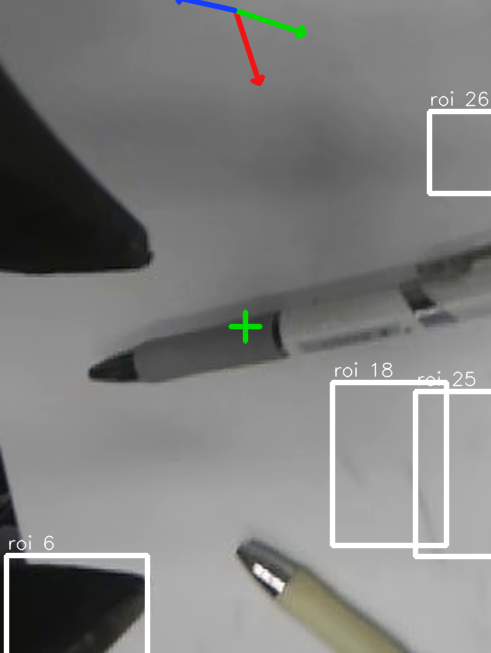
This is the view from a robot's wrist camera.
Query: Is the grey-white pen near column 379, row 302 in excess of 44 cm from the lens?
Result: No.
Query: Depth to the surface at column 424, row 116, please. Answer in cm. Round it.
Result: About 19 cm.
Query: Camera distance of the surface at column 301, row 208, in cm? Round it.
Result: About 20 cm.
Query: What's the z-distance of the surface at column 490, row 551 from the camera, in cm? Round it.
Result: About 21 cm.
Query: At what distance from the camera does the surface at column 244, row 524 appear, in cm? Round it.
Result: About 23 cm.
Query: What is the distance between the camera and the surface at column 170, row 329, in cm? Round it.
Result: About 22 cm.
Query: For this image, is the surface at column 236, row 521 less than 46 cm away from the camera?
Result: Yes.
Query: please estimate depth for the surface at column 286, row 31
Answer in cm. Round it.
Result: About 19 cm.
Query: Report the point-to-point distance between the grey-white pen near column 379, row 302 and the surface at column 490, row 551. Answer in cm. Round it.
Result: About 7 cm.
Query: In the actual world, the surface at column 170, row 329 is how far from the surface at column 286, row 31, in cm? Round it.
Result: About 8 cm.
